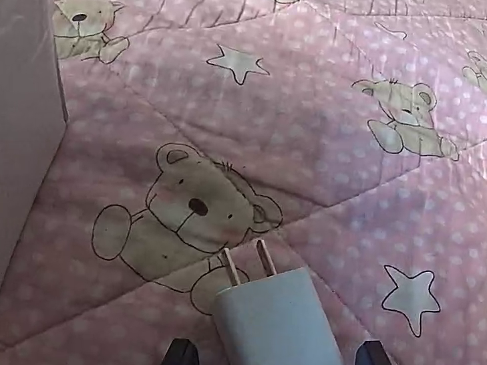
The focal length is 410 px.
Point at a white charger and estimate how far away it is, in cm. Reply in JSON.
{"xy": [274, 328], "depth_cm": 11.8}
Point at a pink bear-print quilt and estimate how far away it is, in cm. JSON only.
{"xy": [296, 57], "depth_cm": 19.4}
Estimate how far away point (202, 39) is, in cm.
18.3
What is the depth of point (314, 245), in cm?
15.3
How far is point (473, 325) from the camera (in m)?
0.158
